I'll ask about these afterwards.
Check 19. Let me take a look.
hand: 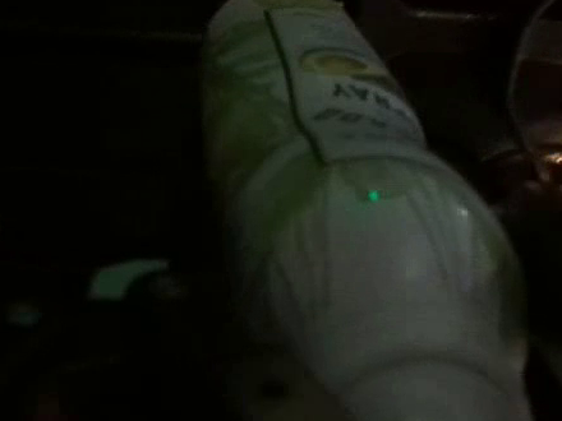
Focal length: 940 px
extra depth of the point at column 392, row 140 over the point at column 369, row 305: 2.9 cm.
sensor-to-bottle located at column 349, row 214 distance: 14.8 cm.
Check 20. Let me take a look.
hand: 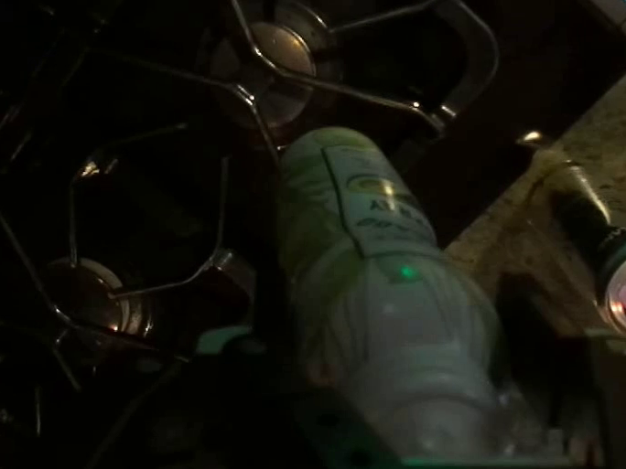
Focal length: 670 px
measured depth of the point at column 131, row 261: 48.3 cm.
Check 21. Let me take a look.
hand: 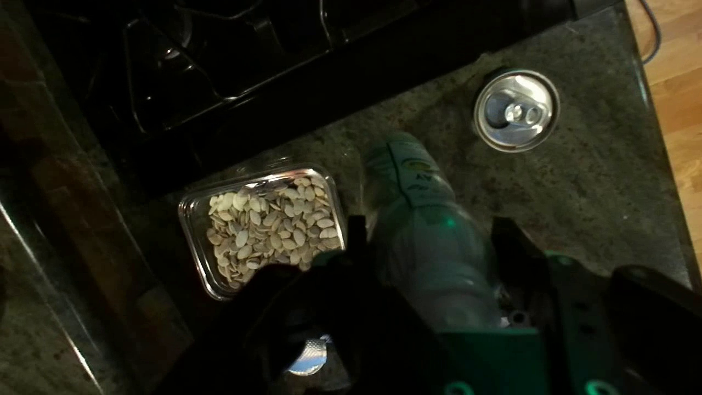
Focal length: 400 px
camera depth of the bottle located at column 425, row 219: 14.7 cm.
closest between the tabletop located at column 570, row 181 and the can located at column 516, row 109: The can.
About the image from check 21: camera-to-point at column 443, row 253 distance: 13.6 cm.
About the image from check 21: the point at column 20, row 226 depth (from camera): 43.9 cm.
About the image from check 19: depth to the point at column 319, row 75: 18.9 cm.
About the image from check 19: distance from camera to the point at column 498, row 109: 42.5 cm.
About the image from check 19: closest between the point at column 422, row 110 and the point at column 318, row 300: The point at column 318, row 300.
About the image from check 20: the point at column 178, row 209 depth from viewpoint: 46.7 cm.
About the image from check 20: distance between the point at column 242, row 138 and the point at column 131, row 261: 12.6 cm.
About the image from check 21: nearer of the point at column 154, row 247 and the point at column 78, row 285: The point at column 78, row 285.
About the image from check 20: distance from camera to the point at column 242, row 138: 44.3 cm.
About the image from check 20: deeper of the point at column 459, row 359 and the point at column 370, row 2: The point at column 370, row 2.
